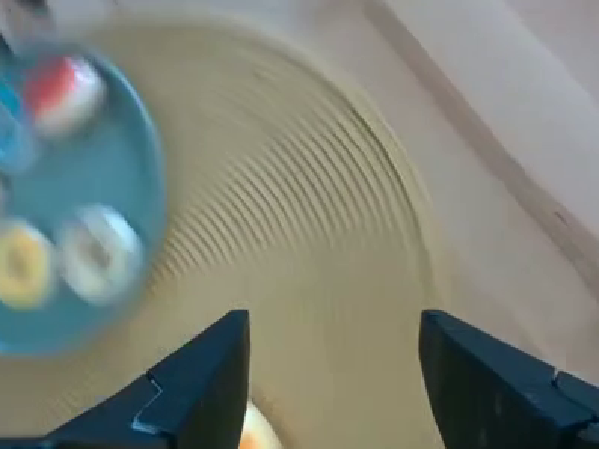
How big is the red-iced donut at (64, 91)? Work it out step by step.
Physical size ≈ 4.1 cm
Edges: (47, 62), (81, 124)
Size in the image = sqrt((81 - 47)^2 + (124 - 62)^2) = 71 px
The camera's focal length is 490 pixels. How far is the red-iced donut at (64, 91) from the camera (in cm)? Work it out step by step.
Distance from the camera = focal length * physical size / size in the image = 490 * 4.1 / 71 = 28.3 cm
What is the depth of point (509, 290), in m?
0.23
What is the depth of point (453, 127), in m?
0.25
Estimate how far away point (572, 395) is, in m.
0.07
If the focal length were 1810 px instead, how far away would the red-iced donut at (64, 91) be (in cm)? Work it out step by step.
Distance from the camera = focal length * physical size / size in the image = 1810 * 4.1 / 71 = 104.5 cm
